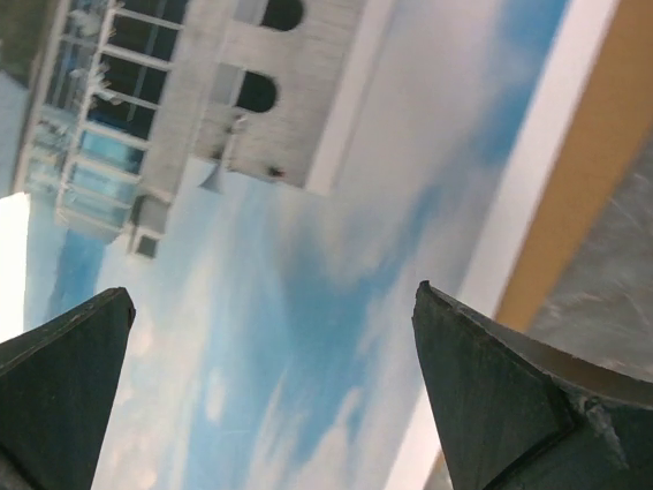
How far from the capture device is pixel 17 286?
0.23 metres

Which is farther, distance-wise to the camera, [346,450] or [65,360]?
[346,450]

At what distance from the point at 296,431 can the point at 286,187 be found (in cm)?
10.5

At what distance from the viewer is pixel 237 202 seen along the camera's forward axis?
21.1cm

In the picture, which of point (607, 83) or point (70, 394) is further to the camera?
point (607, 83)

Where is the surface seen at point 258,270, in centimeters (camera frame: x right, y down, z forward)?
(-3.0, 1.1, 21.3)

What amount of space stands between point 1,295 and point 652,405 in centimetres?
26.1

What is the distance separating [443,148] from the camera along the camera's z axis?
19.9cm

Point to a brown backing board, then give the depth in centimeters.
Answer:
(619, 159), 19.3 centimeters

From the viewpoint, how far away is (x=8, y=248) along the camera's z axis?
22.9cm

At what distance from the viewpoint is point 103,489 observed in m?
0.23

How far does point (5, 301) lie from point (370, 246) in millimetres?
181

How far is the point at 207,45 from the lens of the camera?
208mm

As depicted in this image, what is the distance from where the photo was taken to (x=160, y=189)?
0.22m

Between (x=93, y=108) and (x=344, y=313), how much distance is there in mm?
146

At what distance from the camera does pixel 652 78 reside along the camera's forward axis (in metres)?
0.19

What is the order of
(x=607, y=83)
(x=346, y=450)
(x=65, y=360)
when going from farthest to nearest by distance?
(x=346, y=450)
(x=607, y=83)
(x=65, y=360)

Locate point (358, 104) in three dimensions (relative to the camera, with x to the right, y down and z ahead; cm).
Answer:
(1.2, -5.6, 20.2)
